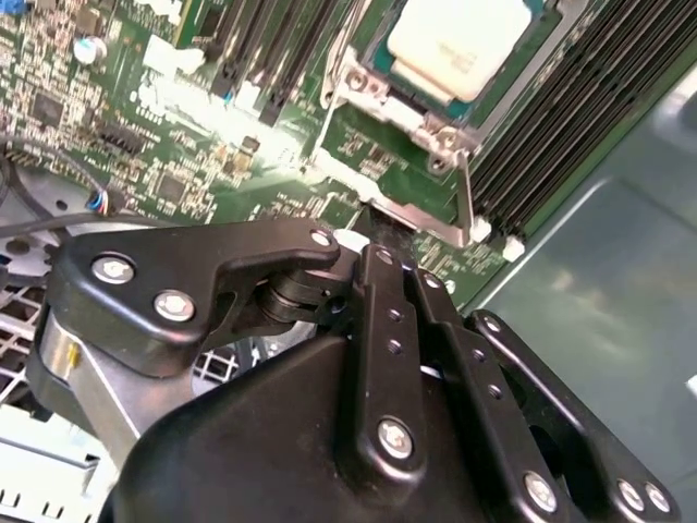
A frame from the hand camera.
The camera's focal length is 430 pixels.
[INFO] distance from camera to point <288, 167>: 19.7 cm
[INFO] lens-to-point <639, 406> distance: 13.1 cm
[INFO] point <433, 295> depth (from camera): 12.4 cm
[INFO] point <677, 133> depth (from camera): 16.9 cm
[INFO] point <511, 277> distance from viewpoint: 21.9 cm
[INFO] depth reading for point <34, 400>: 18.1 cm
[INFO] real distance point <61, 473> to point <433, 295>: 18.0 cm
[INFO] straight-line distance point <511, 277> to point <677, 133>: 9.1 cm
